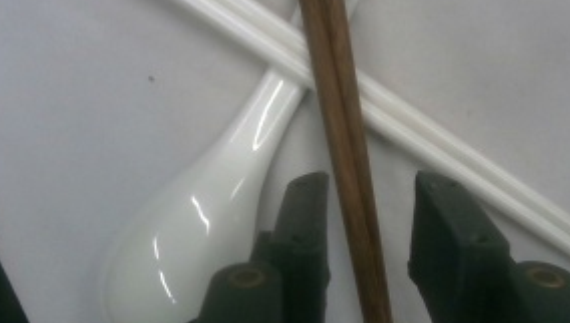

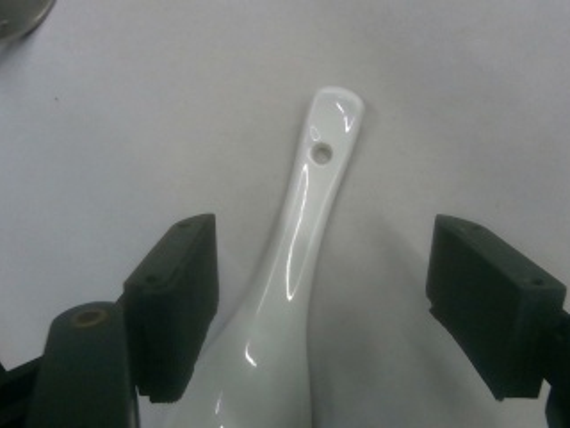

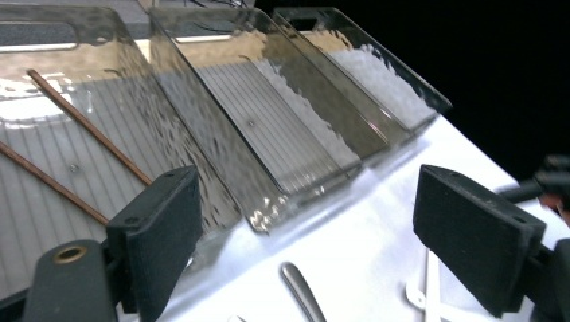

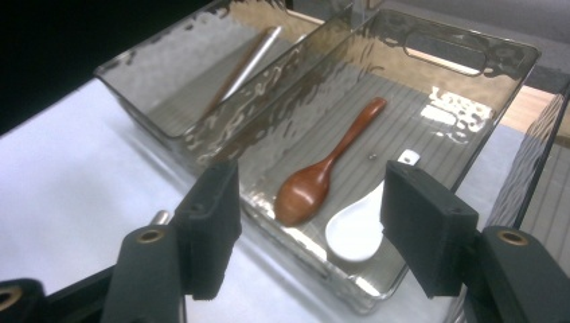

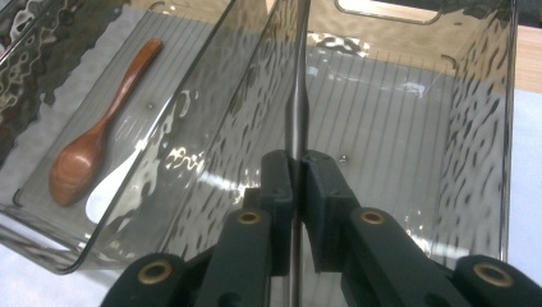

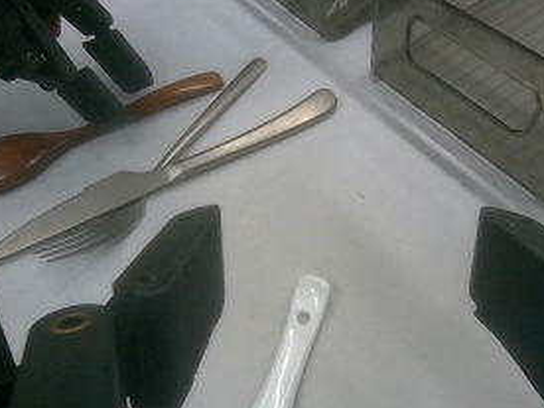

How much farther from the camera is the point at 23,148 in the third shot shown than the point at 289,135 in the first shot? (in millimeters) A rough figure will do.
102

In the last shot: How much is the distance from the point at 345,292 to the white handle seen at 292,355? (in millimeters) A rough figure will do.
40

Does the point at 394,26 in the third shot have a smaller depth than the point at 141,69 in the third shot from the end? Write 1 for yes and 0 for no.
0

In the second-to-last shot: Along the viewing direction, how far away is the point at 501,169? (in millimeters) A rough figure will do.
145

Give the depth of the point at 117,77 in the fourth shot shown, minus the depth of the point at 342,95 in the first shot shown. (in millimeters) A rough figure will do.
201

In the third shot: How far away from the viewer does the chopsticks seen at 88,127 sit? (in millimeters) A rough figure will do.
273

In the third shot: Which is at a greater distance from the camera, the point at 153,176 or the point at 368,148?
point at 368,148

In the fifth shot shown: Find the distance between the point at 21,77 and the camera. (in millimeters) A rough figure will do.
224

